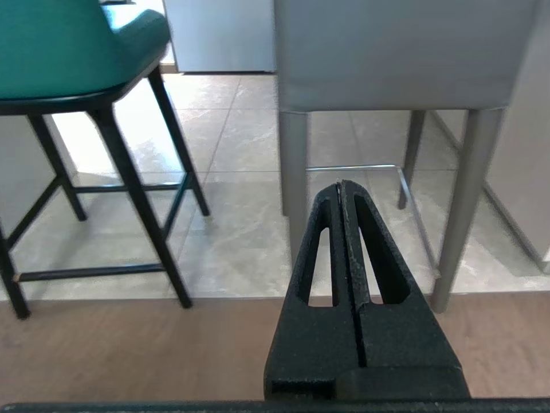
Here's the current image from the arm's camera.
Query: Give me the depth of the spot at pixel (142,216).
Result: 0.84 meters
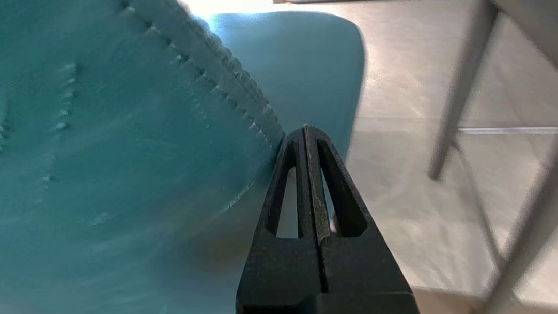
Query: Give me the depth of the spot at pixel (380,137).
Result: 1.16 meters
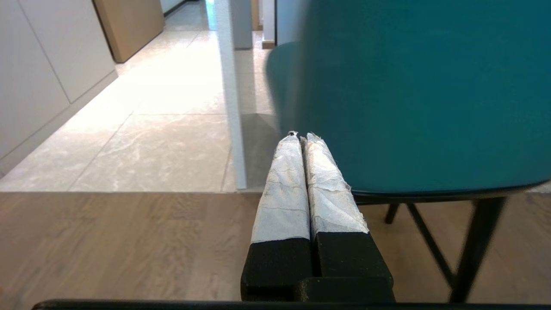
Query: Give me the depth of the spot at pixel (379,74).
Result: 0.24 meters
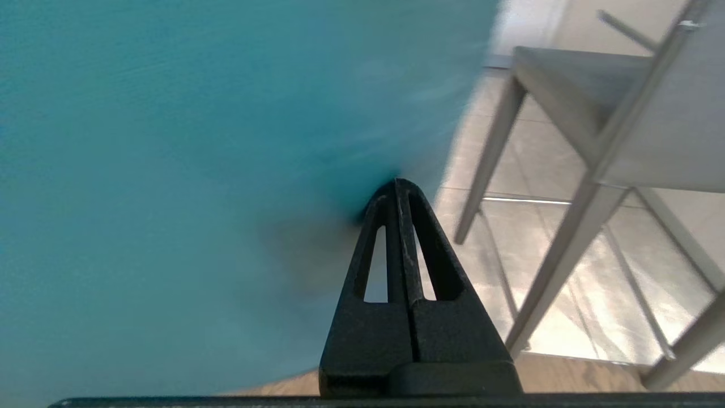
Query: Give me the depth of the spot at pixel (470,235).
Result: 1.18 meters
